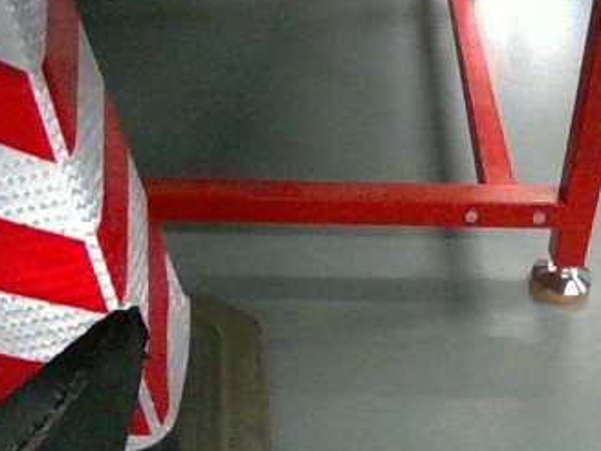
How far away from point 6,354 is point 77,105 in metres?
0.20

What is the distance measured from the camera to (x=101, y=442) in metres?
0.09

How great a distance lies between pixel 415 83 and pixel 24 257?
1.03 metres

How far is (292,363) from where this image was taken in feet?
2.83

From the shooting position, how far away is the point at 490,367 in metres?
0.84

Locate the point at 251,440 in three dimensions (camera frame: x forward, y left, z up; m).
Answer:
(0.747, 0.046, -0.210)

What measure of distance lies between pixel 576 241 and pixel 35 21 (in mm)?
651

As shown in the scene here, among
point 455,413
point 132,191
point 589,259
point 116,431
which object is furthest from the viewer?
point 589,259

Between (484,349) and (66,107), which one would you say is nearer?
(66,107)

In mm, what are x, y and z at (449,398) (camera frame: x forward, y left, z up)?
(808, -163, -188)

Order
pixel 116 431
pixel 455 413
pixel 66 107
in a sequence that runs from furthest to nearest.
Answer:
pixel 455 413 → pixel 66 107 → pixel 116 431

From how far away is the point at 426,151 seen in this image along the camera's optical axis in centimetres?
121.9

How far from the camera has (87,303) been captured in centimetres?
58.0

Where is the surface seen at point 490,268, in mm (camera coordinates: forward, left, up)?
(976, -254, -58)

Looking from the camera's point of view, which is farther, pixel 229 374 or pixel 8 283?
pixel 229 374

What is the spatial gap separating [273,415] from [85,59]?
0.42 m

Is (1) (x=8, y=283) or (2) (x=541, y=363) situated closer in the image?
(1) (x=8, y=283)

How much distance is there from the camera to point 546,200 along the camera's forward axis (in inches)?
33.12

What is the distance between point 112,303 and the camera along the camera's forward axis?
58.6 cm

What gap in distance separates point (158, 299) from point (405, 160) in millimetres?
625

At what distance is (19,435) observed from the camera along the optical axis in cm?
7.7

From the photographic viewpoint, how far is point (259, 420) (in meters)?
0.77

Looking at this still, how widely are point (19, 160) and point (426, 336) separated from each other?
532 millimetres
